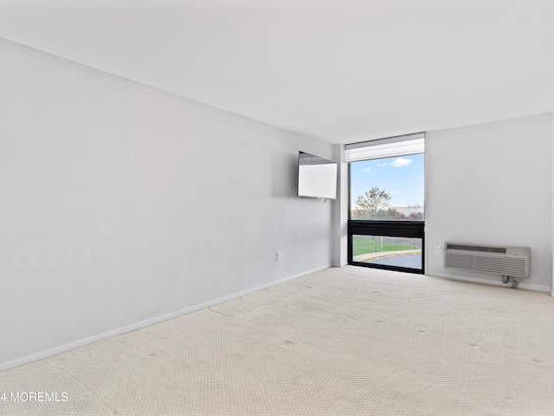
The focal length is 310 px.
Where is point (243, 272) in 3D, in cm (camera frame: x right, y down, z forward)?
(-41, 80, 388)

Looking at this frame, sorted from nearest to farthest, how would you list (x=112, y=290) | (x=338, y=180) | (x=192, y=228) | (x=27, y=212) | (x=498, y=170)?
1. (x=27, y=212)
2. (x=112, y=290)
3. (x=192, y=228)
4. (x=498, y=170)
5. (x=338, y=180)

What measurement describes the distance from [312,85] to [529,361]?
2.81 meters

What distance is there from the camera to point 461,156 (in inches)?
179

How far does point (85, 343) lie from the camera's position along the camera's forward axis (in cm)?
250

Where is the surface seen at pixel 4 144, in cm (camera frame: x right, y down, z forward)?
(-186, -43, 215)

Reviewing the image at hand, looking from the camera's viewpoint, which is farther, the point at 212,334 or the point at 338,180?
the point at 338,180

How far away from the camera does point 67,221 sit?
2.43 metres

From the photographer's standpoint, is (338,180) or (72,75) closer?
(72,75)

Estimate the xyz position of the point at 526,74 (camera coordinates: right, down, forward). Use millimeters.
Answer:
(2258, -1207, 2758)

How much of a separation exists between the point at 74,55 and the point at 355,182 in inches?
183

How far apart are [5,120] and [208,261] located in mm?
2092

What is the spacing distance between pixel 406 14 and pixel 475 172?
3.37 metres

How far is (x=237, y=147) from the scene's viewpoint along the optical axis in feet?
12.5

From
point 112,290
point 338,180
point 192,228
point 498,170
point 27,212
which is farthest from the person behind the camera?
point 338,180

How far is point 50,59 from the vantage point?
7.76 feet

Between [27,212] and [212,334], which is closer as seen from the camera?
[27,212]

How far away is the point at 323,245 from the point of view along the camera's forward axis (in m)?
5.49

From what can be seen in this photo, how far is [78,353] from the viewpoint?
7.75ft

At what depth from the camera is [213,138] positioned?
3.54 metres

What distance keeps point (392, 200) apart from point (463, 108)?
1.97 meters

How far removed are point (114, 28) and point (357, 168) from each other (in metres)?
4.56

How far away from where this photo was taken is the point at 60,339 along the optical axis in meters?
2.39
